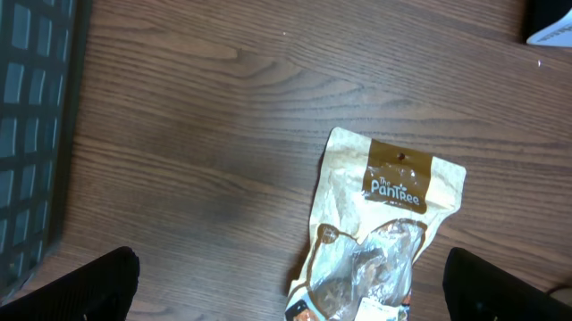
> Camera-to-spot at pixel (x=198, y=50) range? [inches] No need to be exact.
Roughly 11 in.
> So how far away from us is the spot at pixel (x=60, y=119) in this picture? [inches] No need to be exact.
It's about 10 in away.
> Please report the distance between the lens and the spot at pixel (x=108, y=76). [inches] No need to be exact.
The depth is 11 in.
